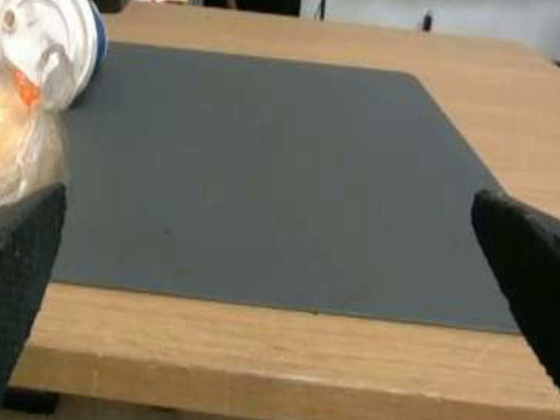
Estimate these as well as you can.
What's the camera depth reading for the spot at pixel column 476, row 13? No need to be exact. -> Close to 286 centimetres.
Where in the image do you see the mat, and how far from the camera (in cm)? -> column 265, row 168, 35 centimetres
